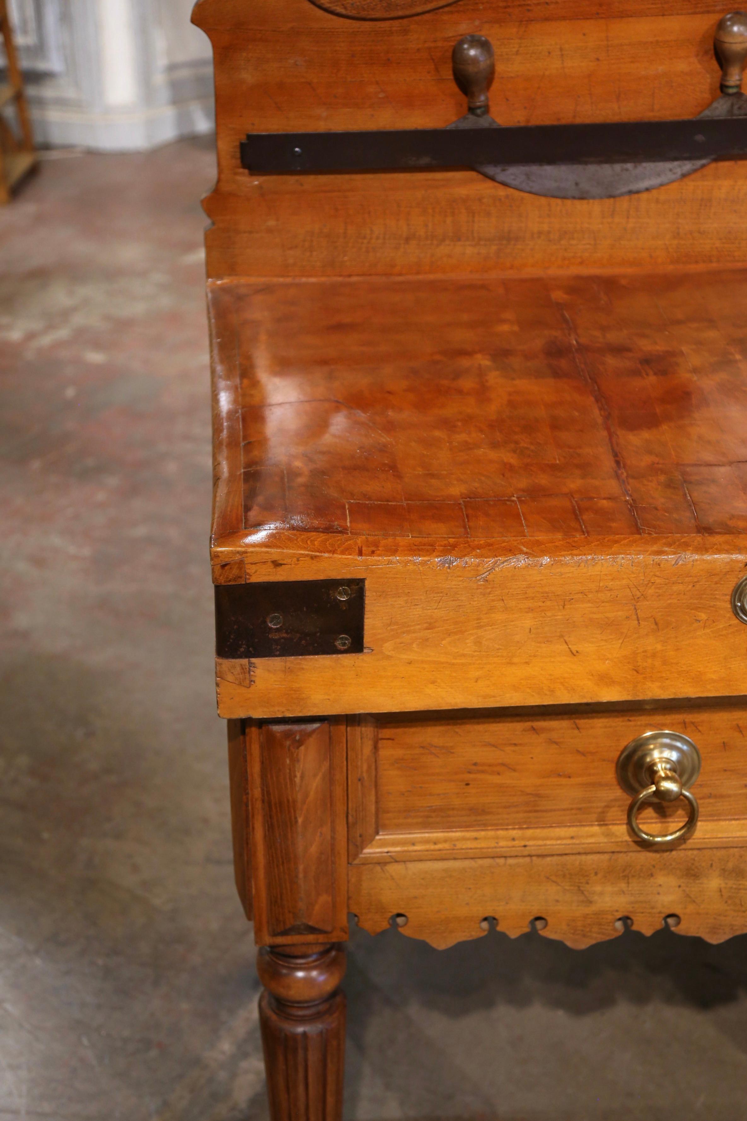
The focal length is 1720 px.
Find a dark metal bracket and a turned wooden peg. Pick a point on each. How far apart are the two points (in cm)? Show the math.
Dark metal bracket: pixel (289, 618), depth ≈ 126.7 cm
Turned wooden peg: pixel (474, 71), depth ≈ 149.0 cm
Offset in the image plane ≈ 49.1 cm
Depth offset = 149.0 − 126.7 = 22.3 cm
Straight-line distance = √(offset in the image plane² + depth offset²) = √(49.1² + 22.3²) = 53.9 cm
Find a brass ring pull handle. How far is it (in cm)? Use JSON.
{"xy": [660, 779], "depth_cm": 136.5}
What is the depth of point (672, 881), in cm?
144.9
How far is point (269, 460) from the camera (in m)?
1.32
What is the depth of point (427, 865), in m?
1.43
